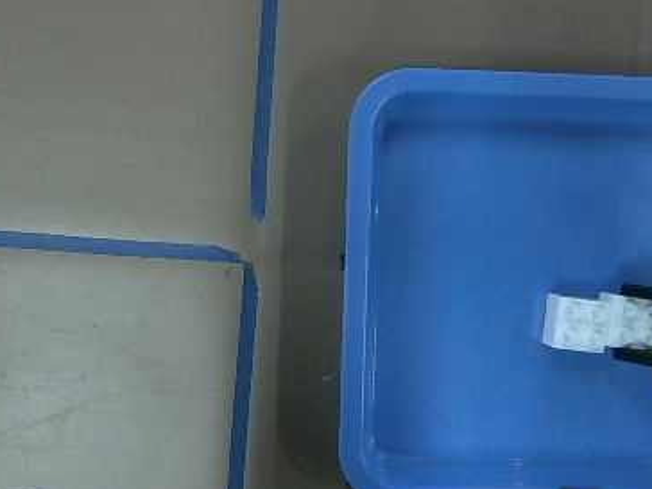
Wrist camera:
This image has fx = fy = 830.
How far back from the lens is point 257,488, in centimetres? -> 53.7 cm
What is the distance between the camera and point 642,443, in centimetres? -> 56.4 cm
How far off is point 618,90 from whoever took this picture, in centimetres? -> 52.0 cm
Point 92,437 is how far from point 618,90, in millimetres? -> 391 mm
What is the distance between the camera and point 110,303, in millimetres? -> 520 mm
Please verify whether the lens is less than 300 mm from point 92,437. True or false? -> false
